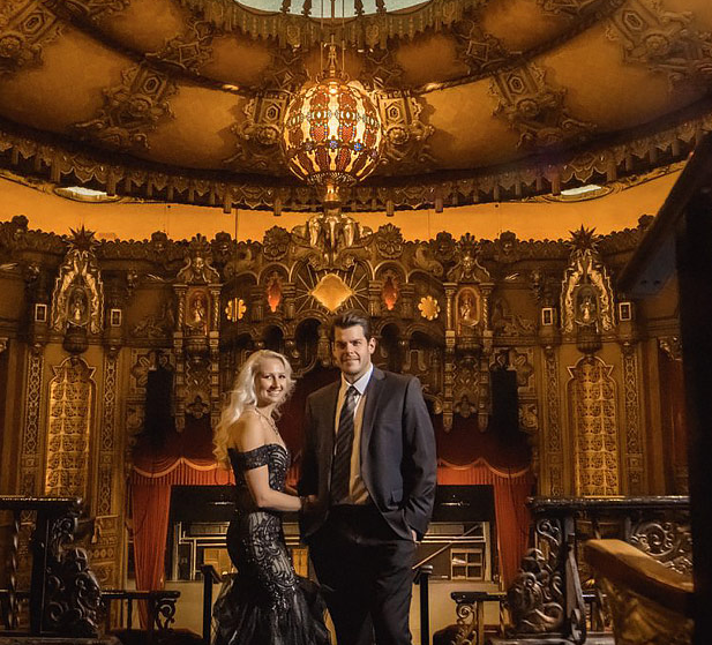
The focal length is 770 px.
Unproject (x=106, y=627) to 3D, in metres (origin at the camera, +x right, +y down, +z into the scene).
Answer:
(-2.49, 3.03, 7.74)

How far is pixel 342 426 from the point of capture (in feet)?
11.2

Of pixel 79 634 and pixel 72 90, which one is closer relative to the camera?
pixel 79 634

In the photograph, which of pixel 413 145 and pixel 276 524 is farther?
pixel 413 145

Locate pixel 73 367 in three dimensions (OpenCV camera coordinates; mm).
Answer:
(-3229, 509, 8739)

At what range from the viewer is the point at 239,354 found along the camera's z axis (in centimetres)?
905

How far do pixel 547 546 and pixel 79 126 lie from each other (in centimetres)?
745

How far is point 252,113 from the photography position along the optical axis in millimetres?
9071

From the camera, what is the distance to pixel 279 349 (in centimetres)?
890

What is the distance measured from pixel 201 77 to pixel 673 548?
7.11 meters

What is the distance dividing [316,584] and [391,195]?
7.13 m

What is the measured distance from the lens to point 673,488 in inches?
324

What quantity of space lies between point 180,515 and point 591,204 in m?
6.37

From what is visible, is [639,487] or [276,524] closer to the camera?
[276,524]

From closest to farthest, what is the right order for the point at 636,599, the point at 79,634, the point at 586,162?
the point at 636,599 → the point at 79,634 → the point at 586,162

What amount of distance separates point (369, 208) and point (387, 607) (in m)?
7.41

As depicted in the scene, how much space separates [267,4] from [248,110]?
4.16 ft

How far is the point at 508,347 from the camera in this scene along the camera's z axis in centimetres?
911

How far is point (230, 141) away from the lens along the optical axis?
30.6ft

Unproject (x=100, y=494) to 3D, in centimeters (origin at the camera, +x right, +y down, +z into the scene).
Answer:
(-289, 194, 874)

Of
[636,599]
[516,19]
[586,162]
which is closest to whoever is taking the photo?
[636,599]

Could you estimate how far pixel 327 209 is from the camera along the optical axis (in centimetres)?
656

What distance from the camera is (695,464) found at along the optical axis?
5.15ft
